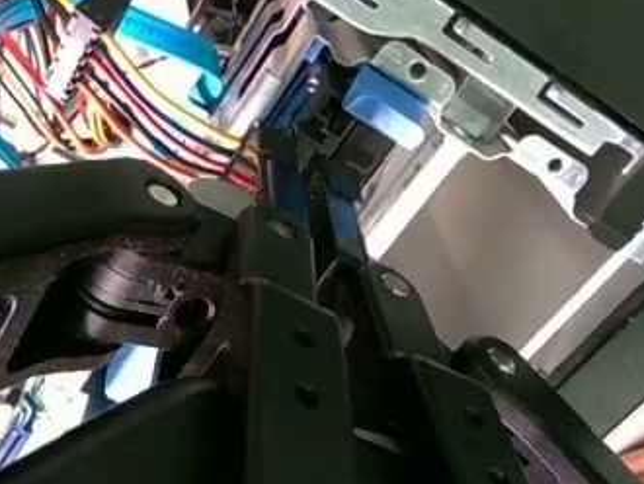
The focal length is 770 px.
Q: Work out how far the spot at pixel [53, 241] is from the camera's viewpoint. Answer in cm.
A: 8.8 centimeters
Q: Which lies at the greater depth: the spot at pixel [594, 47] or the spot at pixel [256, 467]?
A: The spot at pixel [594, 47]
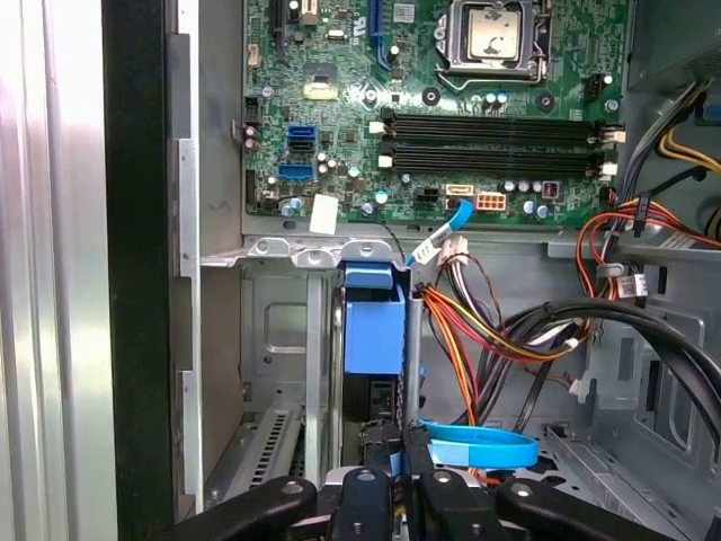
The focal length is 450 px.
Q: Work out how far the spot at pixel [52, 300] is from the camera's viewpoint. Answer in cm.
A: 32.0 centimeters
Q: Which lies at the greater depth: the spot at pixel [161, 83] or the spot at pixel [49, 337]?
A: The spot at pixel [49, 337]
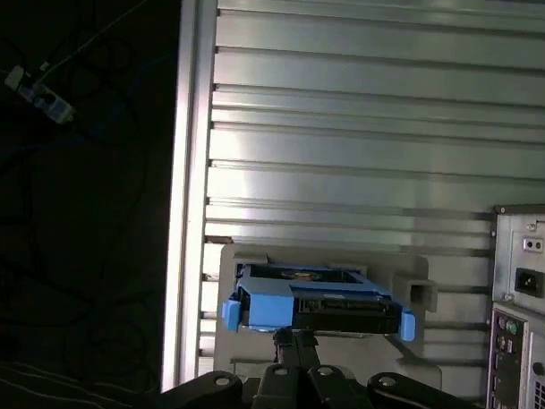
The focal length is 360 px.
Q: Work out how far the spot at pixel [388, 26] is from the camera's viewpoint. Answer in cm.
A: 38.0 centimeters
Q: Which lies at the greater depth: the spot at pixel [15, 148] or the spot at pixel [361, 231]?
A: The spot at pixel [15, 148]
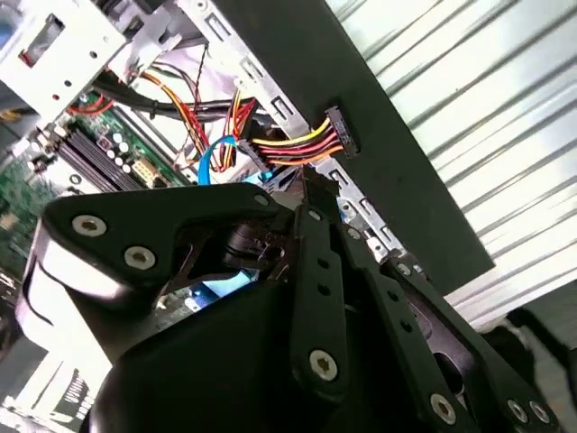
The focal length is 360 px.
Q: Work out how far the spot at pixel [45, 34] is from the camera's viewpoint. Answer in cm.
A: 16.1 centimeters
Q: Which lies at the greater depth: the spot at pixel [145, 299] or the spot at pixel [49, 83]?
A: The spot at pixel [49, 83]
